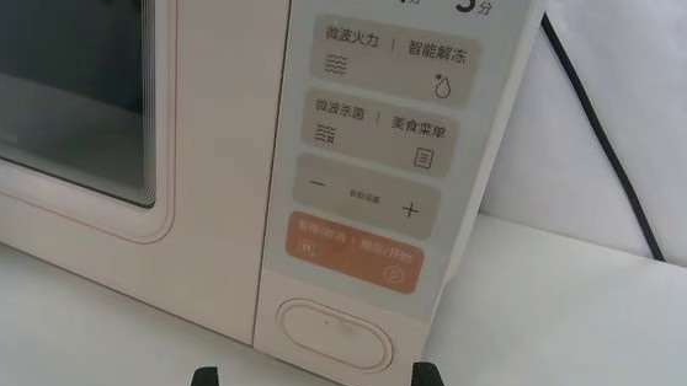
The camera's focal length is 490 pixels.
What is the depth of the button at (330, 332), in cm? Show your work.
Real size ~ 5.6 cm
Edges: (278, 312), (390, 356)
Size in pixels = sqrt((390 - 278)**2 + (356 - 312)**2) = 120 px
Depth = focal length * real size / size in pixels = 490 * 5.6 / 120 = 22.9 cm
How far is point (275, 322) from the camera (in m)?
0.24
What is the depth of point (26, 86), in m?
0.25
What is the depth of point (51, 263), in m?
0.32
